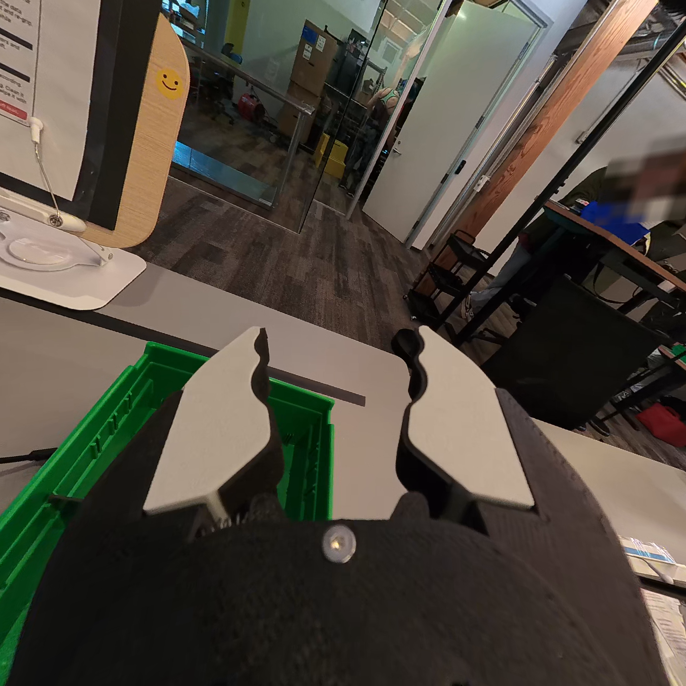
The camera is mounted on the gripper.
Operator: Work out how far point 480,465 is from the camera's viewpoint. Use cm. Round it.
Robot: About 7 centimeters
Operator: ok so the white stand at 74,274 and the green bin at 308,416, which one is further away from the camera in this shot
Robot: The white stand
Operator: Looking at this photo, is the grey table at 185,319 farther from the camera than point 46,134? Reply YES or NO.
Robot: YES
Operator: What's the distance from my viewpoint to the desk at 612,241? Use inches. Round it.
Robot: About 61 inches
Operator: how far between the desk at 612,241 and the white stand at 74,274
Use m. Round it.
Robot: About 2.22 meters
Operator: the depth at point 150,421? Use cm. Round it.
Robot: About 8 centimeters
